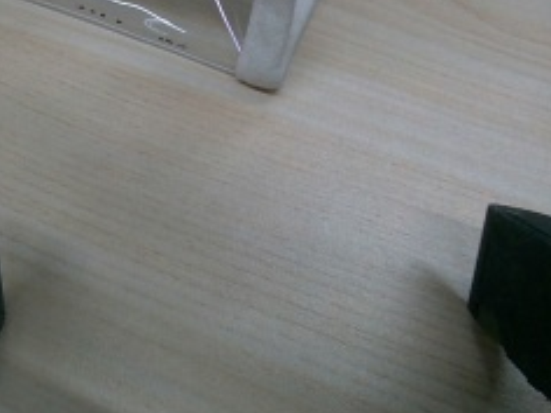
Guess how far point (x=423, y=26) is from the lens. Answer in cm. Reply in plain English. The distance between the lens and point (x=423, y=26) is 13.7 cm.
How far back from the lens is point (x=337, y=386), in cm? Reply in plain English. The distance between the lens and point (x=337, y=386) is 9.4 cm.
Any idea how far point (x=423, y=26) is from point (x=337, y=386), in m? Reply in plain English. Taking depth into account, point (x=423, y=26) and point (x=337, y=386) are 0.094 m apart.
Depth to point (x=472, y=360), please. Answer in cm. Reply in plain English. Relative to the camera, point (x=472, y=360) sits at a depth of 10.0 cm.
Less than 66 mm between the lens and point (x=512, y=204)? no
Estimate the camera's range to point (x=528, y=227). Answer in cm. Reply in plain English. Point (x=528, y=227) appears at a camera distance of 8.0 cm.
